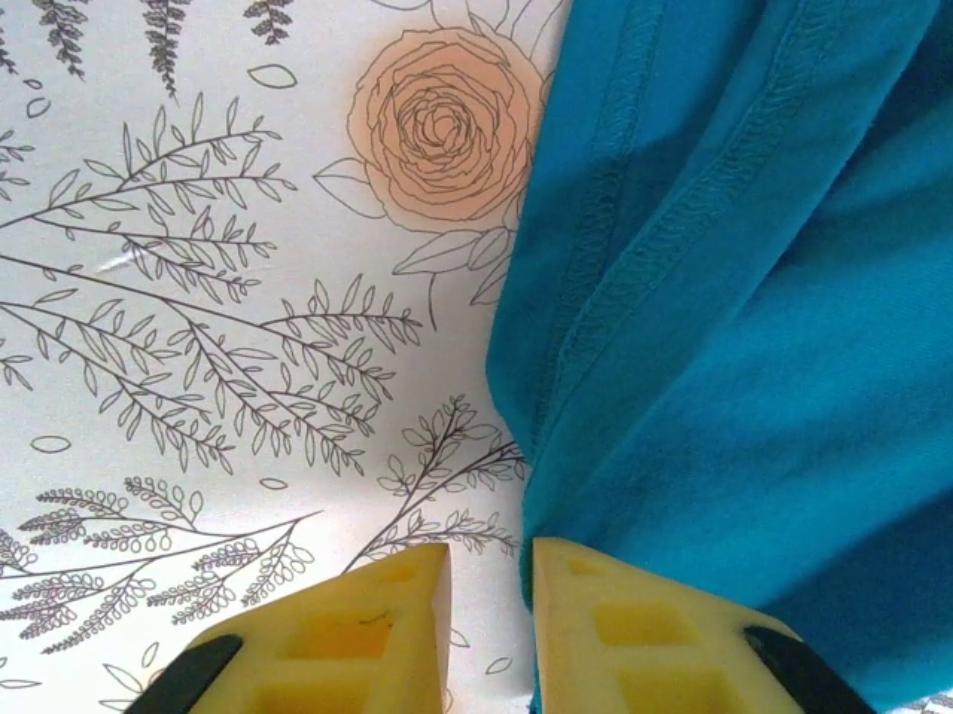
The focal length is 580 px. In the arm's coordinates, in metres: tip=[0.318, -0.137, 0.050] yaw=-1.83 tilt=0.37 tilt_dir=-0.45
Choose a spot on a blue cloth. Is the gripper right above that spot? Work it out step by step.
Blue cloth: pixel (719, 363)
Going straight down, the gripper lands at: (479, 498)
Offset right in the image ~ 0.046 m
Offset up in the image ~ 0.031 m
Image right, in the arm's axes = (cos(yaw), sin(yaw)) = (cos(-1.83), sin(-1.83)) = (-0.256, -0.967)
Image up, in the arm's axes = (-sin(yaw), cos(yaw)) = (0.967, -0.256)
Move = offset right * image right + offset up * image up = 0.046 * (-0.256, -0.967) + 0.031 * (0.967, -0.256) = (0.018, -0.052) m
New position = tip + move = (0.318, -0.137) + (0.018, -0.052) = (0.336, -0.189) m
Distance to move = sqrt(0.018**2 + (-0.052)**2) = 0.055 m
Lined up (within 0.02 m)? 0.055 >= 0.02, so no
